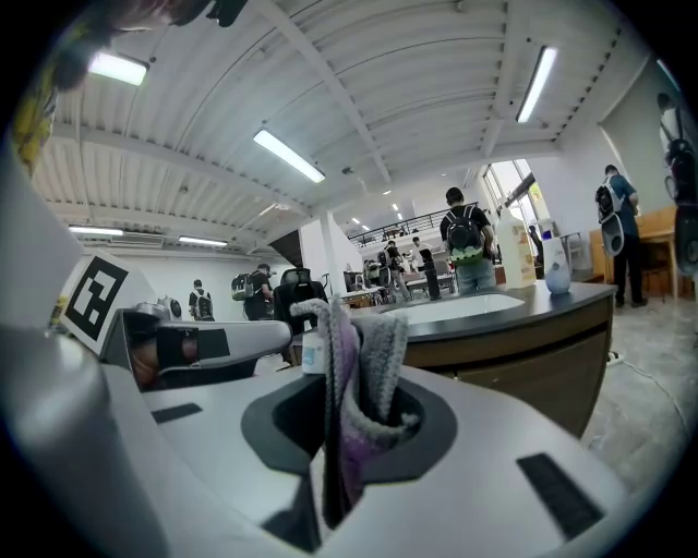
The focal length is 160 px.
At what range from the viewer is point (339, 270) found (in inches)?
134.29

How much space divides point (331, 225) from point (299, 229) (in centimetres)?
98.6

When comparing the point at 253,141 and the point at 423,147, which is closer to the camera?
the point at 253,141

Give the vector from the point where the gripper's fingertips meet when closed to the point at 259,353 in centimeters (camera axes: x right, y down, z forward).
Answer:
(-6.7, 0.6, 0.8)

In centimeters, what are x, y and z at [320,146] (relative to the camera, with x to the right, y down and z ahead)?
(-44.2, -185.6, 190.3)

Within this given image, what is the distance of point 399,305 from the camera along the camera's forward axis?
2.216ft

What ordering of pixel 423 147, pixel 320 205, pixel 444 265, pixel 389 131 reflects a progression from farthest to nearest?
pixel 320 205
pixel 444 265
pixel 423 147
pixel 389 131

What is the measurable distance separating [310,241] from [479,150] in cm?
409.8

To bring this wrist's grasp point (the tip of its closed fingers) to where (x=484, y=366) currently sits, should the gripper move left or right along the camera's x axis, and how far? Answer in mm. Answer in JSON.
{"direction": "right", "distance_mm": 250}

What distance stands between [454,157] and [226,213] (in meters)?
4.53

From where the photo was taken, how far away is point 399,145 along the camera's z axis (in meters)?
2.05

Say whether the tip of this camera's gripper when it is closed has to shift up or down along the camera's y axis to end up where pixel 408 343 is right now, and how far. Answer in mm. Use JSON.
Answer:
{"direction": "down", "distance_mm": 66}

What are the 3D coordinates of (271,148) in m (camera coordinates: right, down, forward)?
(-0.895, -1.455, 1.431)

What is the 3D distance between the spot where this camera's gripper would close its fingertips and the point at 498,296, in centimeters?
56.2

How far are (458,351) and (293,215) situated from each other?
160.93 inches

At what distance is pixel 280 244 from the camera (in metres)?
4.63

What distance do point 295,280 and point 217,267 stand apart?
4.08 metres

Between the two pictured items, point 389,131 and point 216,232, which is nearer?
point 389,131

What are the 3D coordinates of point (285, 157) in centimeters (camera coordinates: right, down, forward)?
(-79.4, -146.1, 161.9)

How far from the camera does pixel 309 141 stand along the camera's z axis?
5.805 ft

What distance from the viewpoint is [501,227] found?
41.7 cm

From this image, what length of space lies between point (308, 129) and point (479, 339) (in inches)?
98.20

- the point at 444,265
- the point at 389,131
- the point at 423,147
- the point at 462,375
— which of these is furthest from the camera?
the point at 444,265

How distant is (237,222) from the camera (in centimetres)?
326.2

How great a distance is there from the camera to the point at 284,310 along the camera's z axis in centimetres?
134.6

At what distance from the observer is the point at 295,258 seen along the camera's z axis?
16.271ft

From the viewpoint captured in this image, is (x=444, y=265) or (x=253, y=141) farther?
(x=444, y=265)
